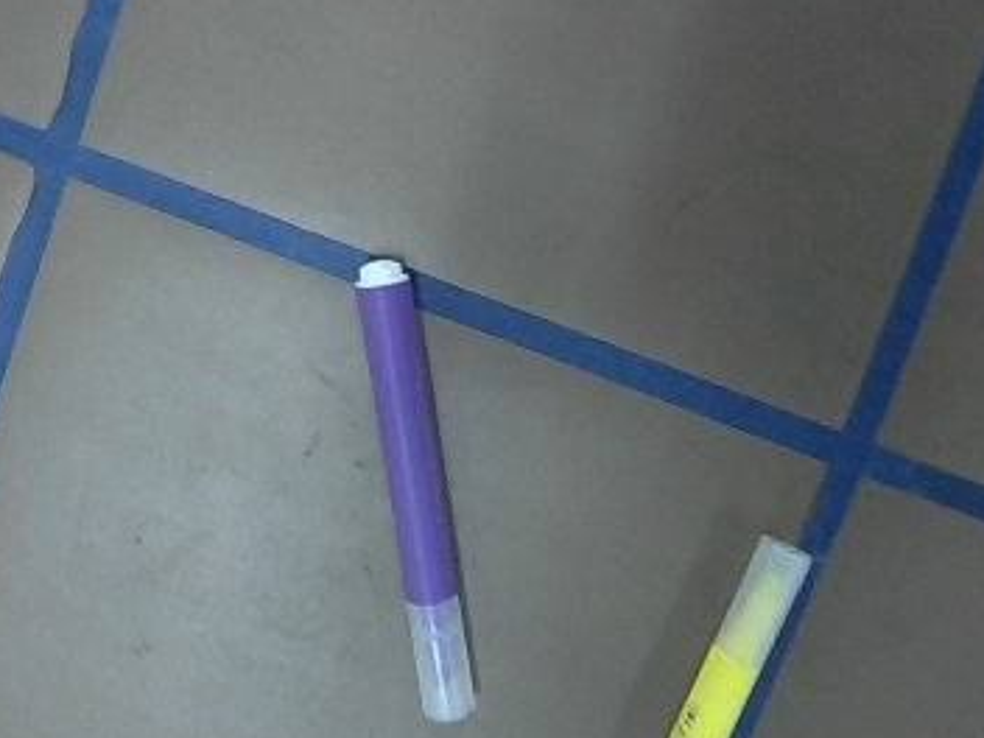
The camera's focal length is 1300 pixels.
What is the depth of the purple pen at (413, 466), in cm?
38.1
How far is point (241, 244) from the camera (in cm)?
37.1
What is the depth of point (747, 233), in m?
0.368
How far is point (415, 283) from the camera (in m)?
0.372
